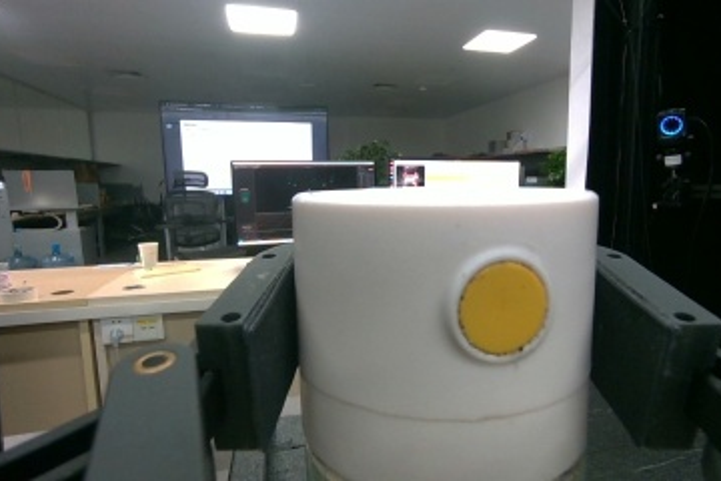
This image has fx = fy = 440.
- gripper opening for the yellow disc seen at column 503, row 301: 0.013 metres
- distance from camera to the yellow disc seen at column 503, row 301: 0.060 metres
